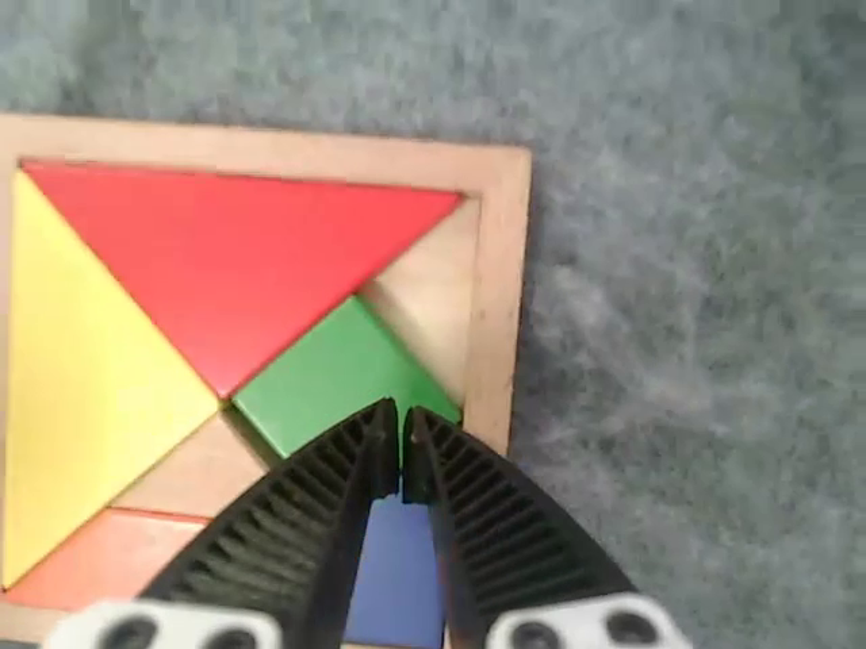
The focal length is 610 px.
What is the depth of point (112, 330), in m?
0.140
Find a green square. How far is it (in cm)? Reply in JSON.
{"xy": [347, 376], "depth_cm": 13.7}
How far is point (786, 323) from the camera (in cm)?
13.2
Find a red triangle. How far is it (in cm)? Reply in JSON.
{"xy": [230, 257], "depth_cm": 13.7}
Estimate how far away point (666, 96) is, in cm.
13.0
